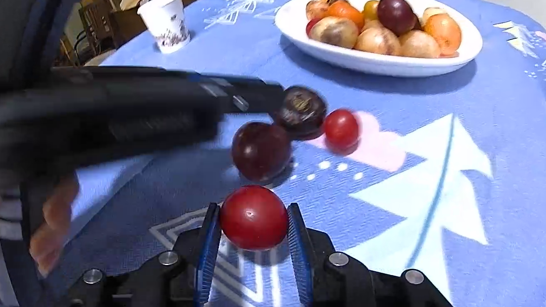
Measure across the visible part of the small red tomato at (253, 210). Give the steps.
Physical span ≈ 3.1 cm
Opposite edges: (253, 185), (253, 250)
Span in pixels = 250 - 185 = 65 px
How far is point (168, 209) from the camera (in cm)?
17.5
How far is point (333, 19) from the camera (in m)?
0.209
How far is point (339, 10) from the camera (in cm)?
24.8
